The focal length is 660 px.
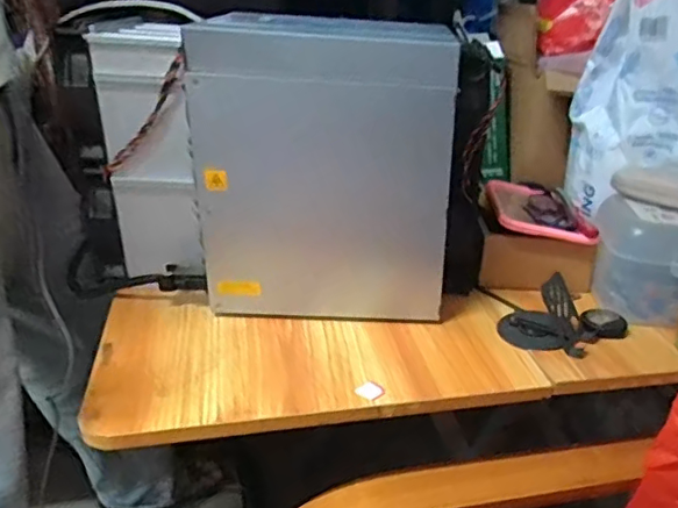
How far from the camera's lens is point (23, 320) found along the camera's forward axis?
0.977 meters

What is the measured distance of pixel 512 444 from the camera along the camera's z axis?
140.2 cm

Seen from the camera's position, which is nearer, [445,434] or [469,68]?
[469,68]

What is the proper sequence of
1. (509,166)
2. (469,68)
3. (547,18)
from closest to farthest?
(469,68), (547,18), (509,166)

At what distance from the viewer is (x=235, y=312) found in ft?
2.400

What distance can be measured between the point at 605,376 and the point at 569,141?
420 mm

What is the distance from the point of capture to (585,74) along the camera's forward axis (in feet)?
2.816

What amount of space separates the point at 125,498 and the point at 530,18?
1084mm

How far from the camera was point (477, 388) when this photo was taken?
0.605m

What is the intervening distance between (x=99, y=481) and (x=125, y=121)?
0.784m

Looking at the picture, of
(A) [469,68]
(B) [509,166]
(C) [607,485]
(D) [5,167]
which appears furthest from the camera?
(B) [509,166]

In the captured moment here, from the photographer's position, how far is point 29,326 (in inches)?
38.70

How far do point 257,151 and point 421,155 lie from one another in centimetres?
16.1

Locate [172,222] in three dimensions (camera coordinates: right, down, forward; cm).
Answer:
(-17.5, -3.1, 74.7)

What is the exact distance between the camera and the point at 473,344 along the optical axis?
2.237 feet

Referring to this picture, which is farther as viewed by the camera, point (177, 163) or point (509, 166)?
point (509, 166)

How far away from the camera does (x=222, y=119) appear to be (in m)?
0.659

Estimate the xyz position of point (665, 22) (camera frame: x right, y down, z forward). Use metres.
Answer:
(0.387, -0.274, 0.758)

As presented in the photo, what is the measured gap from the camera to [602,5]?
2.992ft

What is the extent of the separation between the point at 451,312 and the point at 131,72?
41.4cm

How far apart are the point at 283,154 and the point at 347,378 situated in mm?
232

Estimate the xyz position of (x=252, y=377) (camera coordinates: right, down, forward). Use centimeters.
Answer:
(-7.9, 11.7, 62.5)

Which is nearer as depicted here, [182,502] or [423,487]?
[423,487]
